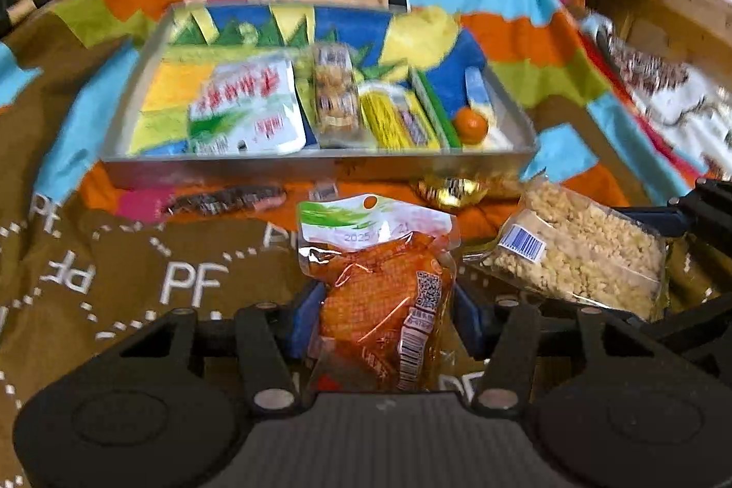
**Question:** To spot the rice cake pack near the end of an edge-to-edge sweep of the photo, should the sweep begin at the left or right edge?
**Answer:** left

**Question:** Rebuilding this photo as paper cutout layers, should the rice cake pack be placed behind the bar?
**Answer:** no

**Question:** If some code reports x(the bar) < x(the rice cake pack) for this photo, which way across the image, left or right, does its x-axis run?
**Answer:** right

